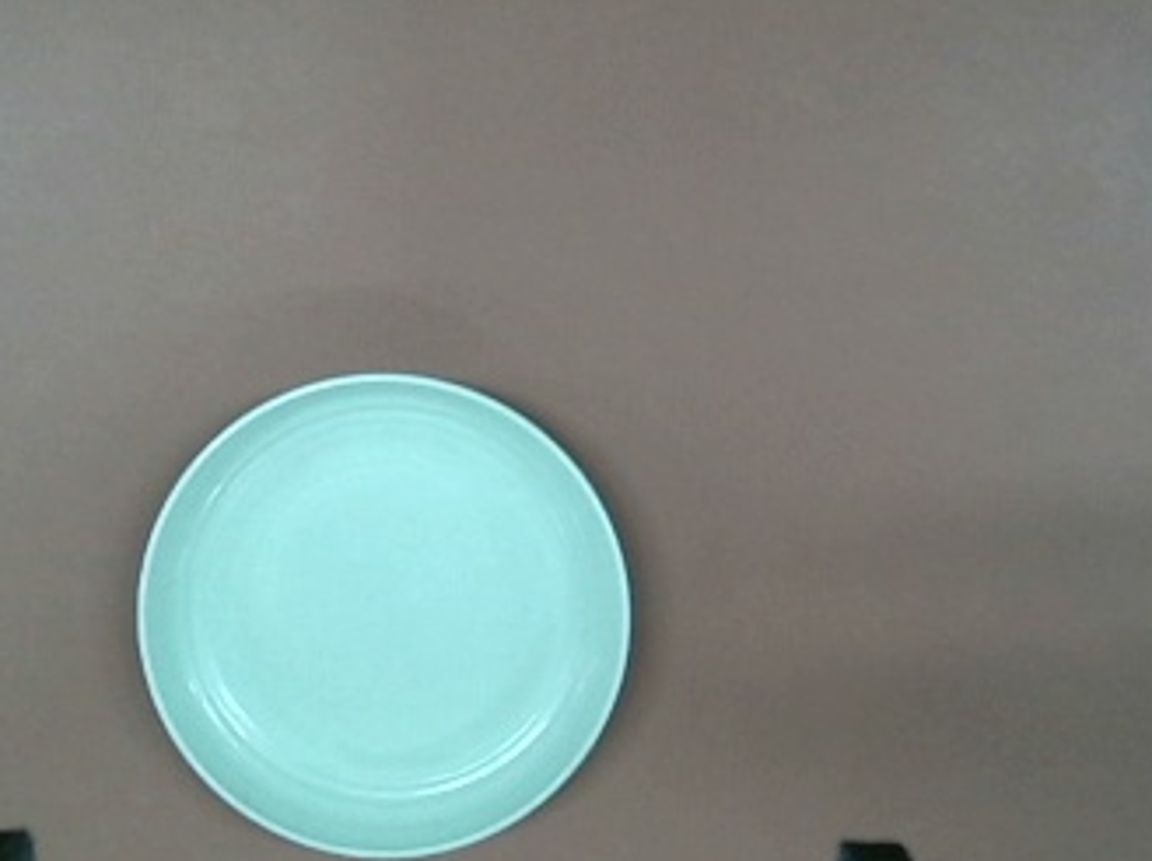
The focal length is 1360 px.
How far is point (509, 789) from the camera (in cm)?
56.1
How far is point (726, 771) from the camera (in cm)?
57.7
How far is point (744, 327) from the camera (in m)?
0.566
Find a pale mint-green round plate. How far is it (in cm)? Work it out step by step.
Position in the image: (383, 589)
Edge pixels: (141, 616), (628, 616)
Size in the image = 628 - 141 = 487 px
True size ≈ 19.8 cm
Distance from the camera = focal length · true size / size in the image = 1360 · 19.8 / 487 = 55.3 cm
